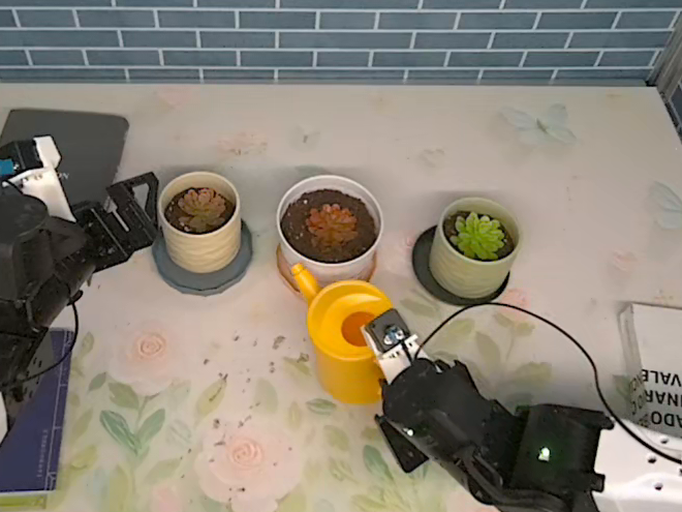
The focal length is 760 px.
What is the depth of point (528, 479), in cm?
56.6
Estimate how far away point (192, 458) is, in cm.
85.9
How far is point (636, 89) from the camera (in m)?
1.25
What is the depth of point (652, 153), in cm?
117.6
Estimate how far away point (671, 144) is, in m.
1.19
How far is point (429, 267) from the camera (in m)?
1.01
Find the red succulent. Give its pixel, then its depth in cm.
(333, 224), 93.5 cm
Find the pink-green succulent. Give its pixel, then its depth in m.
(194, 209), 0.971 m
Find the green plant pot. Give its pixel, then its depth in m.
(474, 242), 0.940 m
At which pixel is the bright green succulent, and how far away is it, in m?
(479, 236), 0.947 m
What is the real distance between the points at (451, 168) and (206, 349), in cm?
45.5
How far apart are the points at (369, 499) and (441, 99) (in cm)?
64.2
